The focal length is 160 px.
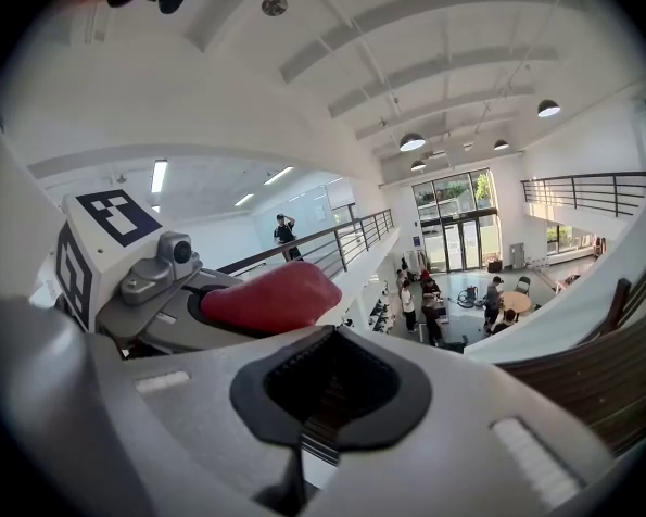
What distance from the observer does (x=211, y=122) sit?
1.105 meters

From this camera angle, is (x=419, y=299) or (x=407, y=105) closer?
(x=407, y=105)

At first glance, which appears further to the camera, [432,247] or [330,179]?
[432,247]

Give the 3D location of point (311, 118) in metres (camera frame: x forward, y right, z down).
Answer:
(2.373, -0.258, -2.498)

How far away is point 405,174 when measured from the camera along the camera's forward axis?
572.3cm

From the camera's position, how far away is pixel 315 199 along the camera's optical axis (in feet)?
16.510

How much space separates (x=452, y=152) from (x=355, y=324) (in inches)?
224.27

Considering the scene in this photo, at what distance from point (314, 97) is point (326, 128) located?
692 mm

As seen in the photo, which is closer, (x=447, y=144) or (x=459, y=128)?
(x=459, y=128)

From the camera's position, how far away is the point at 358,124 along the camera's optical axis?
3540 mm

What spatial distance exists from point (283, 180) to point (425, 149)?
546.2 centimetres

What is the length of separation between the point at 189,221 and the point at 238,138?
212.21 inches

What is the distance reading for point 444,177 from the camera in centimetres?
521.0

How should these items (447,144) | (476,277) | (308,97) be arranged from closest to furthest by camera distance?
(308,97) → (447,144) → (476,277)

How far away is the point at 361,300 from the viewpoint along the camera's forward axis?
296.1cm

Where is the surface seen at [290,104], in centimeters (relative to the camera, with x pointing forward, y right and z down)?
(195.1, -56.1, -239.3)

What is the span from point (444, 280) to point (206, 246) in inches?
377.99

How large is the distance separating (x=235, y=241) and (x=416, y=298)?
24.581 feet

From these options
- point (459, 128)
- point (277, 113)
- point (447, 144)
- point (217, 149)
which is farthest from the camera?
point (447, 144)

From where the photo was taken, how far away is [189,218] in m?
4.924

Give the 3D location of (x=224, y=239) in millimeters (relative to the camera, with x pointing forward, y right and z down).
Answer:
(6048, -3958, -713)

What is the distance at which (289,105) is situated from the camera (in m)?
1.930

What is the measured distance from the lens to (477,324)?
10.718 ft
